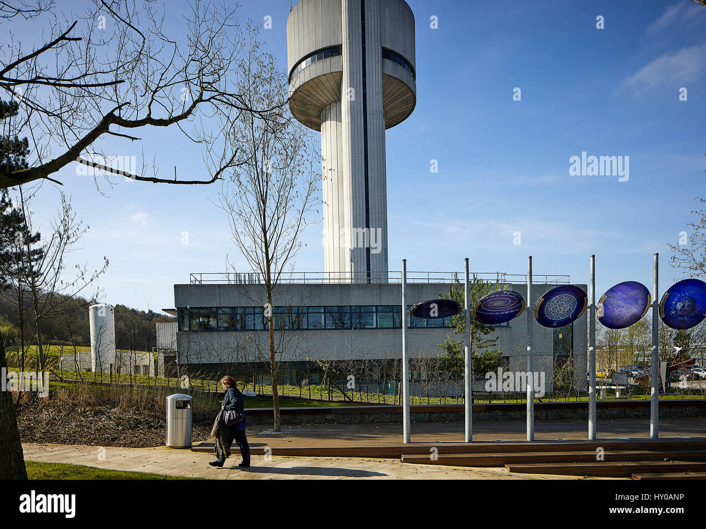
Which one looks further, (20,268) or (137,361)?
(137,361)

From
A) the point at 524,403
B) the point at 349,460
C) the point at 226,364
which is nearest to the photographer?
the point at 349,460

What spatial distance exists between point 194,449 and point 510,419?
1009 centimetres

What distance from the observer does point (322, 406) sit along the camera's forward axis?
16.5m

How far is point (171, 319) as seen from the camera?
50.2 m

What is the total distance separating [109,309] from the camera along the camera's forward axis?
103ft

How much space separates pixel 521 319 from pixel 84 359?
2917 centimetres

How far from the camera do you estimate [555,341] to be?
99.3 feet

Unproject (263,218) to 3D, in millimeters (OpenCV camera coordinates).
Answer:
(-2769, -1436, 13772)

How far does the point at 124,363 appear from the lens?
2494 cm

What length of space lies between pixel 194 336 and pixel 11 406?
1998 cm

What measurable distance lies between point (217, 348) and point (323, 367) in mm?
6805

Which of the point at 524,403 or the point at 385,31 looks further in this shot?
the point at 385,31

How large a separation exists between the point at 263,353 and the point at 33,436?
1515cm

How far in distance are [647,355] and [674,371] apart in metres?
8.47

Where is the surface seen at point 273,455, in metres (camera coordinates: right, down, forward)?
(-1.79, 4.28, 9.97)

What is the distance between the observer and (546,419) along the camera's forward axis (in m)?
15.0

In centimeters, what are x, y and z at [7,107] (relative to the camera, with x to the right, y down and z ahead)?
(-734, -333, 941)

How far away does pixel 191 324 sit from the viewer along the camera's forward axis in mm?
26016

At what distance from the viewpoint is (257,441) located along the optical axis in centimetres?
1147

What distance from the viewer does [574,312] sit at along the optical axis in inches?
420
